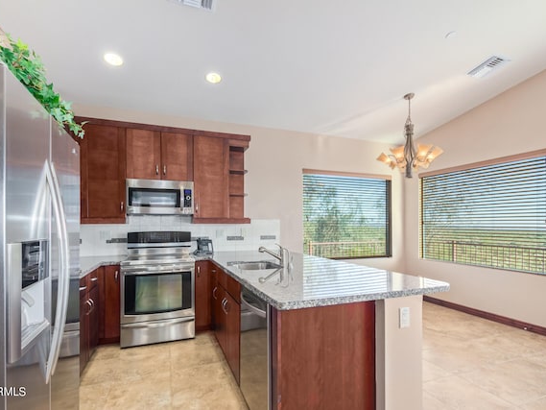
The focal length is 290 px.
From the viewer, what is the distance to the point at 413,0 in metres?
2.27

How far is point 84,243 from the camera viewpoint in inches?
129

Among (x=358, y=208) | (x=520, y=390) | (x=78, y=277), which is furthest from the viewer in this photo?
(x=358, y=208)

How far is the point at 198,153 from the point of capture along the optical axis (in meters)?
3.46

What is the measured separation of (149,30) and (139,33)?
91mm

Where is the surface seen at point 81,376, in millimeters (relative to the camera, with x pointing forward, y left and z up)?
(2365, 1615, -1444)

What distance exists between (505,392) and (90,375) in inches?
133

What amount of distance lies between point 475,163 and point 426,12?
8.70ft

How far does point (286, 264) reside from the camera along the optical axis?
2308 mm

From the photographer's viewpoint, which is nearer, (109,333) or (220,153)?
(109,333)

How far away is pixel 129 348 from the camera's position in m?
2.91

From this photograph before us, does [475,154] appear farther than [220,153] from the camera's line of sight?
Yes

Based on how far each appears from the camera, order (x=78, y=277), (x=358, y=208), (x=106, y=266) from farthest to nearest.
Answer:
(x=358, y=208), (x=106, y=266), (x=78, y=277)

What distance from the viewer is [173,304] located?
3040mm

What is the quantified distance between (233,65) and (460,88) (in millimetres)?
2917

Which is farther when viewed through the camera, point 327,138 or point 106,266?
point 327,138

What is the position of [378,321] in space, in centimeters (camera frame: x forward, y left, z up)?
(168, -61, -68)

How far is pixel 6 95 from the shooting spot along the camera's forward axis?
83 cm

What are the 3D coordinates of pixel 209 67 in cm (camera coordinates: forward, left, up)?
(287, 64, 138)

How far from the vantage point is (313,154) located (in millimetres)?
4545

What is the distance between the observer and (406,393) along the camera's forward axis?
1.69 metres

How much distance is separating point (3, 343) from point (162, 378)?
1906 millimetres

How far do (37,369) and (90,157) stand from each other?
260 cm
